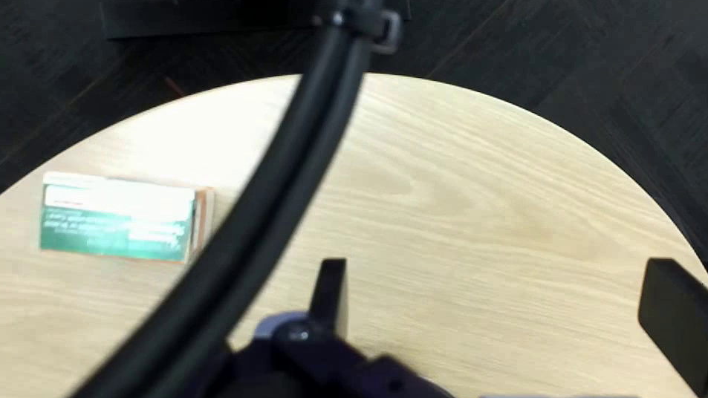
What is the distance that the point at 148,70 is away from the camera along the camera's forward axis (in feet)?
3.849

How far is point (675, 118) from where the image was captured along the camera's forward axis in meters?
1.371

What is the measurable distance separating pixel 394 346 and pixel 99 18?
977mm

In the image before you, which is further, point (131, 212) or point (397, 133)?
point (397, 133)

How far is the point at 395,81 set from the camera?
509mm

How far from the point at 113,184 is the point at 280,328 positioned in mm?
299

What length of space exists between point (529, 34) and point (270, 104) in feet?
3.289

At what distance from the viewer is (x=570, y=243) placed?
0.544 meters

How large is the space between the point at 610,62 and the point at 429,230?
1.064 m

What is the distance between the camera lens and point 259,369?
0.112m

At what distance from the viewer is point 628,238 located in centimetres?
55.3

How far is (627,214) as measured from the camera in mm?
552

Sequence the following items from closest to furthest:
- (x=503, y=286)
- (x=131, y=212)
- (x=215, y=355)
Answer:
(x=215, y=355), (x=131, y=212), (x=503, y=286)

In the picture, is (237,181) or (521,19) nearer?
(237,181)

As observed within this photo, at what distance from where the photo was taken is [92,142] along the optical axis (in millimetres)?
472

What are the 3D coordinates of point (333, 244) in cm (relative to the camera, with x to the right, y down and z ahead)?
(-1.9, 4.3, 50.8)

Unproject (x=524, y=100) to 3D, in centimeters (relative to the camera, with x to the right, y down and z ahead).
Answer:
(41.5, -24.0, 131.0)
